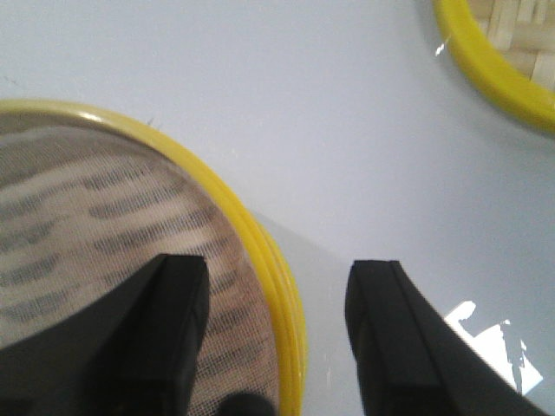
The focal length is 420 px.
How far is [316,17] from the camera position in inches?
12.11

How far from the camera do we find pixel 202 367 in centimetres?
22.0

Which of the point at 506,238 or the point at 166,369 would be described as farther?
the point at 506,238

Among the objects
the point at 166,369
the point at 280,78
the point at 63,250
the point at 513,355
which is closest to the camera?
the point at 166,369

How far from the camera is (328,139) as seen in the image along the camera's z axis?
289 mm

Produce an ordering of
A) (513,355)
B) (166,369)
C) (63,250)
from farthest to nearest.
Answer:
(513,355) > (63,250) > (166,369)

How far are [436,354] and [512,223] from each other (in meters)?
0.230

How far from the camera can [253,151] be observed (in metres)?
0.290

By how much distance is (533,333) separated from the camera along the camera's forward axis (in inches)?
10.19

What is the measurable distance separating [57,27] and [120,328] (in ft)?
1.008

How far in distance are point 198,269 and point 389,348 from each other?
0.167 ft

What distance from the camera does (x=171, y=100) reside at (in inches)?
11.81

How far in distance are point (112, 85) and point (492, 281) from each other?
0.938 ft

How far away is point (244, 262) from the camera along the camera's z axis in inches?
8.95

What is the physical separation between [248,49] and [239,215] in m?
0.150

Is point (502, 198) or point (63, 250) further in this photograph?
point (502, 198)

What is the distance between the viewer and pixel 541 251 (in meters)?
0.268

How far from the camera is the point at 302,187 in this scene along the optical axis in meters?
0.283

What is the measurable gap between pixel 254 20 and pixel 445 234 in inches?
7.83

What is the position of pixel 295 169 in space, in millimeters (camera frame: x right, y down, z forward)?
(11, -13, 286)

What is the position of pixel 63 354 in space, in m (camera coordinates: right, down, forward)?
(-0.035, 0.027, 0.070)

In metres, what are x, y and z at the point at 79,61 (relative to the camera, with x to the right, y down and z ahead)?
(-0.144, -0.092, 0.309)

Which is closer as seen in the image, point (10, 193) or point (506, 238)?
point (10, 193)
